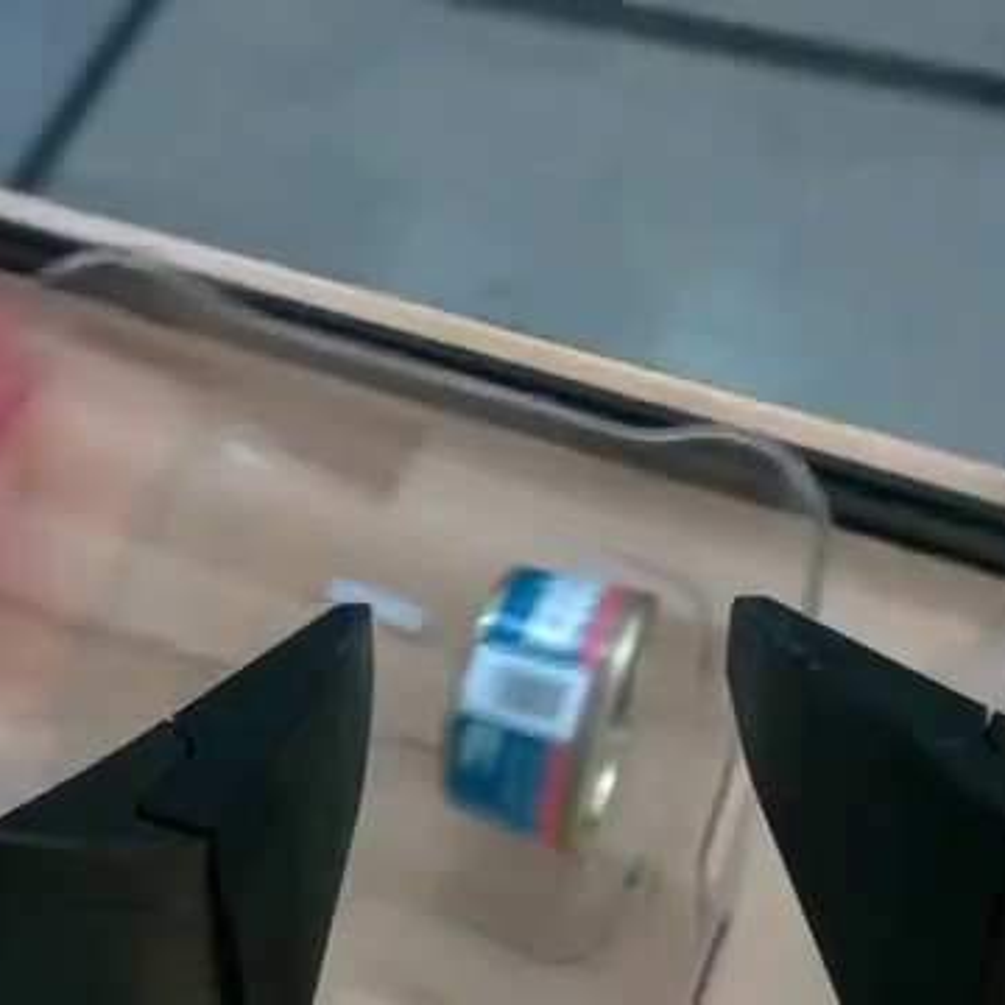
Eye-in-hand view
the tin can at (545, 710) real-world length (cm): 7.6
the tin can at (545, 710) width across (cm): 4.4
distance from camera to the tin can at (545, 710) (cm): 24.5
